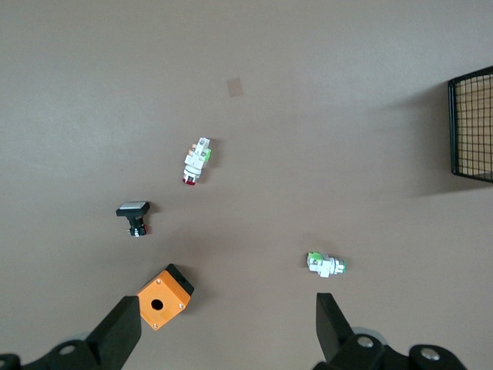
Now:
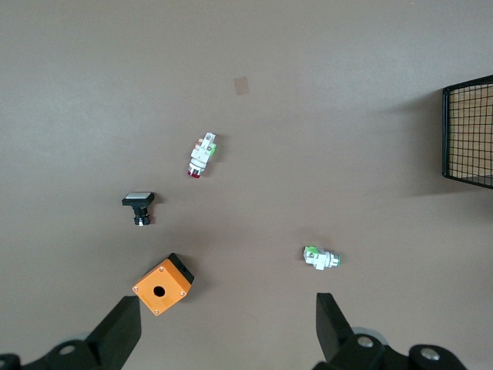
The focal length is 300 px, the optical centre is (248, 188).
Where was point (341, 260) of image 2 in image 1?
[347, 266]
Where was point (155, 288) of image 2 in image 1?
[153, 301]
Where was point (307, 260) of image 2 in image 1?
[311, 268]
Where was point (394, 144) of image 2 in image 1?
[398, 142]
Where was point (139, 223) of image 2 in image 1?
[135, 234]
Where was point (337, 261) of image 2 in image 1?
[342, 268]
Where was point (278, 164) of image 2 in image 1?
[276, 168]
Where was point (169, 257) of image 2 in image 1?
[166, 268]
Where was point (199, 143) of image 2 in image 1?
[193, 149]
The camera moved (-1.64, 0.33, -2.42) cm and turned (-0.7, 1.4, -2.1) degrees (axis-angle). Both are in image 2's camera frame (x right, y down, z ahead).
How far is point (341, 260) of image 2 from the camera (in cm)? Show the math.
Same point in image 1: (347, 266)
Lens distortion: small
Without the rotation = (347, 266) rotated by (0.7, -1.4, 2.1) degrees = (336, 265)
Shift in x = 336 - 341 = -5 px, too small to triangulate
Depth by eye ≈ 57.6 cm
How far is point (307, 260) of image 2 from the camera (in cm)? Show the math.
Same point in image 1: (311, 268)
Lens distortion: small
Without the rotation = (311, 268) rotated by (0.7, -1.4, 2.1) degrees = (300, 266)
Shift in x = 300 - 307 = -7 px, too small to triangulate
Depth by eye ≈ 54.5 cm
